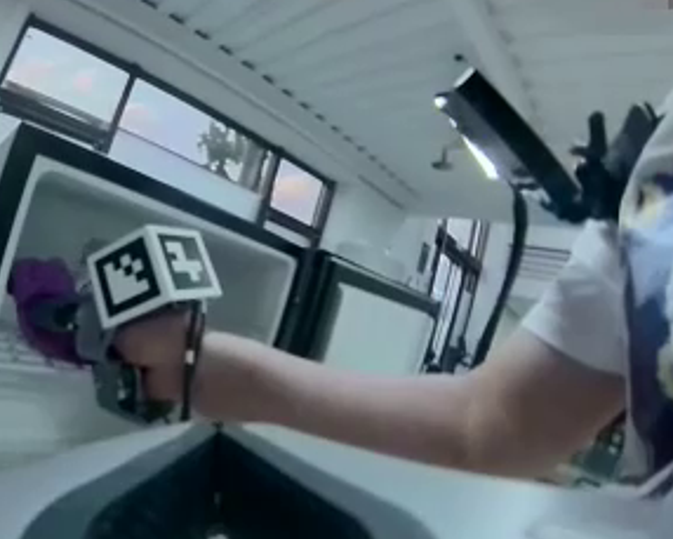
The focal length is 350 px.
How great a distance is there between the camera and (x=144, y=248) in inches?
9.63

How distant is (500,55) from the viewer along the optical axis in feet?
5.80

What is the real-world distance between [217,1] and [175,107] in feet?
3.14

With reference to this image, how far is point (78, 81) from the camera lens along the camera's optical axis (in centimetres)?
183.1

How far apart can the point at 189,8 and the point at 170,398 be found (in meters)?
2.55

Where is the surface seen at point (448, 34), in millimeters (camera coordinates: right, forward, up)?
(720, 1896, 1312)

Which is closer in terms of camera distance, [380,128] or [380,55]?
[380,55]

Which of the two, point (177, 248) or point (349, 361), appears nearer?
point (177, 248)

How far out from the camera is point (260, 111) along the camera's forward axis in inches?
111.91

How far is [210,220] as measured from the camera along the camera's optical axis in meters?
0.35

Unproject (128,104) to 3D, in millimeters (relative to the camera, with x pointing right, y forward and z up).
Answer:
(-1465, 2147, 1252)

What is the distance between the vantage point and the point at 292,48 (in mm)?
2248

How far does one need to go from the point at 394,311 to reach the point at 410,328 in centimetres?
8.0

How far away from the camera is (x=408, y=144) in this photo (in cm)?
339.7

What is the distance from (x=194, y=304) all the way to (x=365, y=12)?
218.3cm

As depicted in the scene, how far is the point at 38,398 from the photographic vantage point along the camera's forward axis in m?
0.36

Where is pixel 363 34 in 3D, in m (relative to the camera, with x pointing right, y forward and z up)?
(0.248, 2.022, 1.431)

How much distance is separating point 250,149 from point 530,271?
134.00 inches

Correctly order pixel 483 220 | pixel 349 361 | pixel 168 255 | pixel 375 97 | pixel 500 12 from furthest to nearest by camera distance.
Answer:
pixel 483 220
pixel 375 97
pixel 500 12
pixel 349 361
pixel 168 255

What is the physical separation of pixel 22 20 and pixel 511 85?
301.2 centimetres

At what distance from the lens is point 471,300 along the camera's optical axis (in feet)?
14.44

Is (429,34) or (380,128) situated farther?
(380,128)

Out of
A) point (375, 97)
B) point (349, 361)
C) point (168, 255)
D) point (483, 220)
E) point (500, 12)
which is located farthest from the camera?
point (483, 220)
